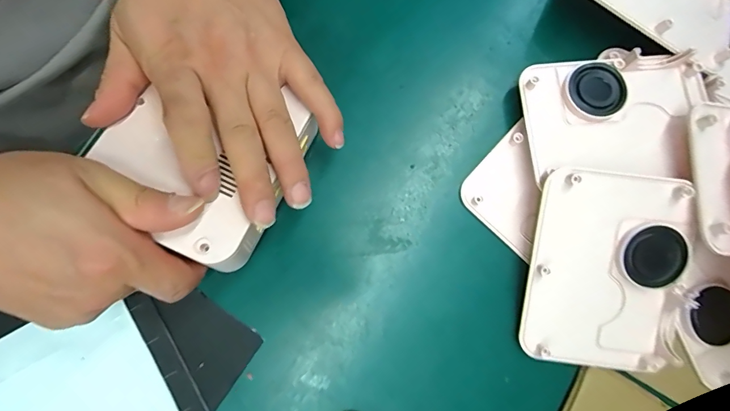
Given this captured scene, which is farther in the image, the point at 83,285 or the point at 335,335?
the point at 335,335

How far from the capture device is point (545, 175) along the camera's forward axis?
0.864ft

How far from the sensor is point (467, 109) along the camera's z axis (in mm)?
292

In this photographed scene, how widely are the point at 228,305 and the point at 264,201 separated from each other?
0.315ft

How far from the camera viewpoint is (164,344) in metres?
0.257

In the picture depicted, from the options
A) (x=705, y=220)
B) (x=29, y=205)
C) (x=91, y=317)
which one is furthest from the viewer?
(x=705, y=220)

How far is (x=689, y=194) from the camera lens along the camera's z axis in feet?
0.801

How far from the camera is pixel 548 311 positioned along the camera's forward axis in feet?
0.857

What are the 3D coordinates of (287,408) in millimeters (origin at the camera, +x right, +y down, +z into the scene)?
(-50, 132, 258)

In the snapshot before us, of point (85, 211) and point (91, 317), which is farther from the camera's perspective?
point (91, 317)

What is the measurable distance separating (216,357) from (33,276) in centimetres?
11.7

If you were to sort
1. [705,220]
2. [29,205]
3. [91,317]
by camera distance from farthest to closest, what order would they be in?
[705,220]
[91,317]
[29,205]

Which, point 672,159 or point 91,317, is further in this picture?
point 672,159

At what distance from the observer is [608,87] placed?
275 millimetres

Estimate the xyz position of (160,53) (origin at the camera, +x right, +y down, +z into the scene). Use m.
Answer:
(-0.107, -0.080, 0.209)

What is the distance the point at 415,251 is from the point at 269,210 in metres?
0.113

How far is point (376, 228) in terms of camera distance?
280 millimetres

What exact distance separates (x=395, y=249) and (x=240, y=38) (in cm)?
16.3

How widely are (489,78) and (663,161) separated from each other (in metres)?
0.126

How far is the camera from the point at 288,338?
0.872 feet

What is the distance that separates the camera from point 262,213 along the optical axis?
0.212 meters

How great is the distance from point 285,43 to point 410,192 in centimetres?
12.7

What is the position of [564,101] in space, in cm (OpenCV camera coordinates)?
(13.9, -7.2, 28.0)
